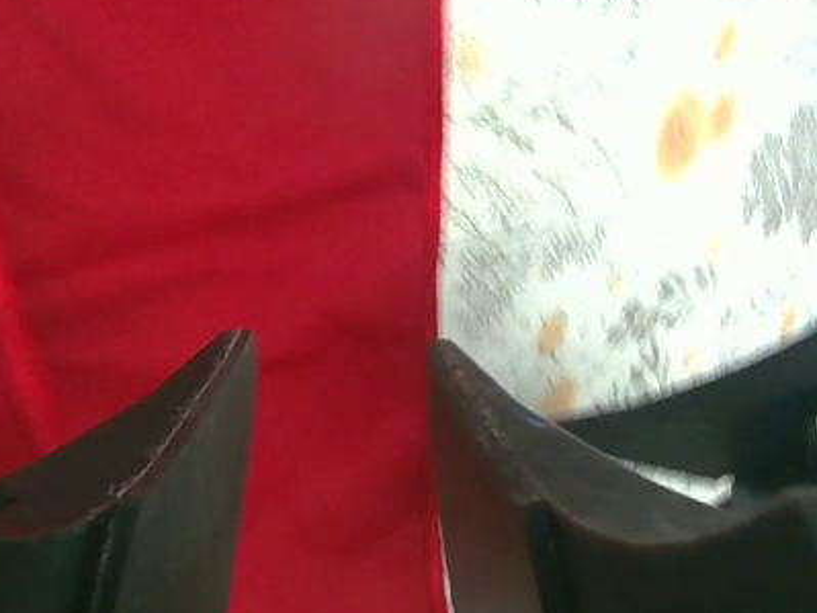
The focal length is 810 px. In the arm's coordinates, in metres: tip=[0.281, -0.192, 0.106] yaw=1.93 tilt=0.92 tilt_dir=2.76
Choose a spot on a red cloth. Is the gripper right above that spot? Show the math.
Red cloth: pixel (76, 33)
Going straight down, the gripper lands at: (123, 262)
Gap right in the picture: about -0.009 m
Gap up in the picture: about 0.059 m
Picture right, in the arm's axes = (cos(yaw), sin(yaw)) = (cos(1.93), sin(1.93)) = (-0.352, 0.936)
Picture up, in the arm's axes = (-sin(yaw), cos(yaw)) = (-0.936, -0.352)
Move = gap right * picture right + gap up * picture up = -0.009 * (-0.352, 0.936) + 0.059 * (-0.936, -0.352) = (-0.052, -0.029) m
Target = tip + move = (0.281, -0.192) + (-0.052, -0.029) = (0.229, -0.221) m
Length of the move = sqrt((-0.052)^2 + (-0.029)^2) = 0.060 m
Lined up (within 0.02 m)? 0.060 >= 0.02, so no
